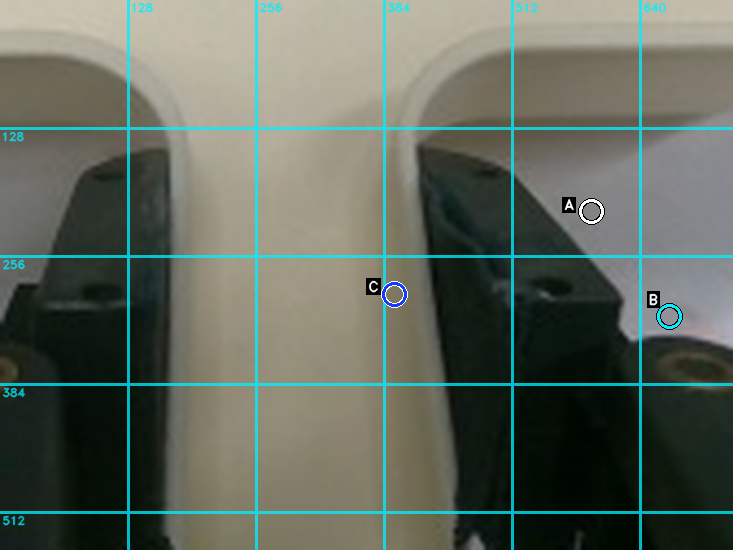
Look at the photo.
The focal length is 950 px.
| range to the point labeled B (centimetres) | 14.0 |
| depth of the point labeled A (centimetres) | 14.4 |
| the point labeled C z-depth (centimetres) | 9.7 |
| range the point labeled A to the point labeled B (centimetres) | 1.9 |
